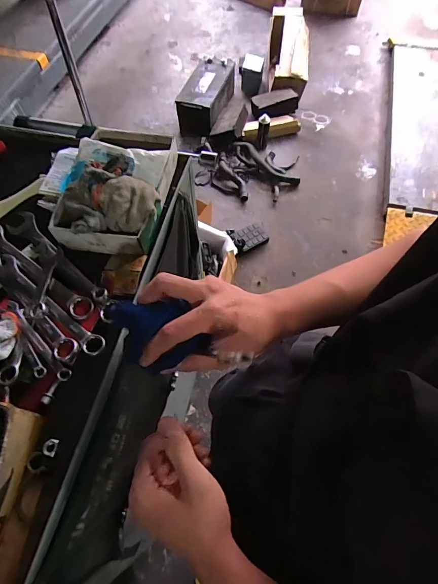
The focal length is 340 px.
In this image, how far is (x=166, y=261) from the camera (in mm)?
573

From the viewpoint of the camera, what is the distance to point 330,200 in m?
1.858

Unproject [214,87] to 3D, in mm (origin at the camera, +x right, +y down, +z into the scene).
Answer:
(-28, -1208, 2029)

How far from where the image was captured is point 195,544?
0.924ft

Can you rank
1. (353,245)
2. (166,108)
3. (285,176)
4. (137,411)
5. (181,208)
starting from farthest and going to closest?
1. (166,108)
2. (285,176)
3. (353,245)
4. (181,208)
5. (137,411)

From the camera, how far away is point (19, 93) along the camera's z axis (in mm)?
2266

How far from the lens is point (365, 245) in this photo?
172.0 centimetres

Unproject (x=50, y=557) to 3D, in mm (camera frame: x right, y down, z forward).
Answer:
(-177, 279, 360)

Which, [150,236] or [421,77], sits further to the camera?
[421,77]

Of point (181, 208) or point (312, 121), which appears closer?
point (181, 208)

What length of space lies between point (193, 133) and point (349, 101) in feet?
3.619

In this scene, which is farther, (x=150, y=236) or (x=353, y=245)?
(x=353, y=245)

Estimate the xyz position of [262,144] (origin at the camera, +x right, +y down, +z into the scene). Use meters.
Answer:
(0.256, -0.874, 2.032)

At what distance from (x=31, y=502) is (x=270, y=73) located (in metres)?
2.599

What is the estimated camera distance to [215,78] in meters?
2.086

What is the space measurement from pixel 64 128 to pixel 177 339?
62.3cm

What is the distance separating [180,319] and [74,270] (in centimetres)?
28.7

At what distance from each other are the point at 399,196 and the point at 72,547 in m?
1.844

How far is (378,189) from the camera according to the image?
189.7 centimetres

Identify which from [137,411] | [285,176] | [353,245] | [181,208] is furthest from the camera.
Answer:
[285,176]

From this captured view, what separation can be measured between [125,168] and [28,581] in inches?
19.94

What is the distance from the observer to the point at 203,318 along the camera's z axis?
0.297m

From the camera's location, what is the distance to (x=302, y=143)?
2.068m
